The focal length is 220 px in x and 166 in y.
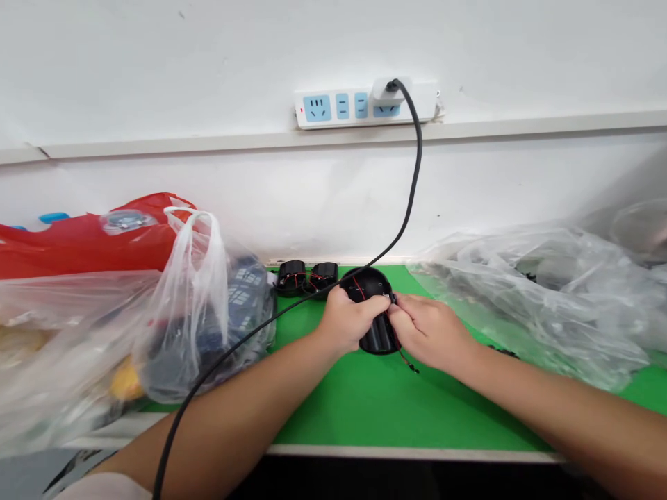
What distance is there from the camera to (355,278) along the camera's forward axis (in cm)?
28.9

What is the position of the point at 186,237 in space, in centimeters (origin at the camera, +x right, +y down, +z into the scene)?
(-15.5, -1.8, 24.6)

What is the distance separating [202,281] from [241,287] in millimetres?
135

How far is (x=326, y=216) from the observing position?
447 mm

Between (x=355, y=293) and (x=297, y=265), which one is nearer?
(x=355, y=293)

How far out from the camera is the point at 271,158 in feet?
1.209

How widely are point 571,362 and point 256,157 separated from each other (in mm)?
576

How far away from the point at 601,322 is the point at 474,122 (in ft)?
1.285

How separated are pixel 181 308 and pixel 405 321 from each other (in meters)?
0.245

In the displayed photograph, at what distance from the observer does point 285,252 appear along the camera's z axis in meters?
0.545

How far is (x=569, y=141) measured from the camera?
32.9 cm

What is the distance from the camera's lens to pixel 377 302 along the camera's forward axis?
0.819 ft

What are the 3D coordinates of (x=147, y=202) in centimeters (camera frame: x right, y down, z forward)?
(-33.6, -11.3, 42.5)

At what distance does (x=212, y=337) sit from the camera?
0.765ft

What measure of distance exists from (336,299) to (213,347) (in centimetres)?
14.4

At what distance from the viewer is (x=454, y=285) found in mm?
400

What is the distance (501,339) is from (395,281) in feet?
1.064

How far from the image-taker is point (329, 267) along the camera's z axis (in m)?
0.473

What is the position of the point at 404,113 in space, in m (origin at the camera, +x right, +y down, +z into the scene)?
(0.096, -0.239, 0.285)
